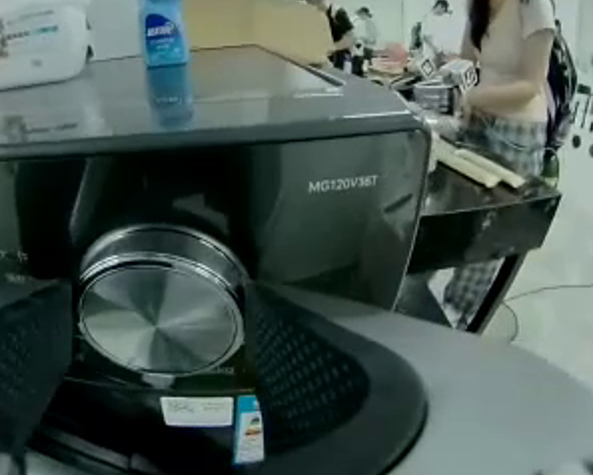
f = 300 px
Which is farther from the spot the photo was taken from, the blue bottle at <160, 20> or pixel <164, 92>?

The blue bottle at <160, 20>

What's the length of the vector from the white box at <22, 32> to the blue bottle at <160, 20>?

Approximately 6.0 in

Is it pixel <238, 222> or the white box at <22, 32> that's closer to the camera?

Pixel <238, 222>

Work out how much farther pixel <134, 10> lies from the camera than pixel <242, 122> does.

Approximately 36.2 in

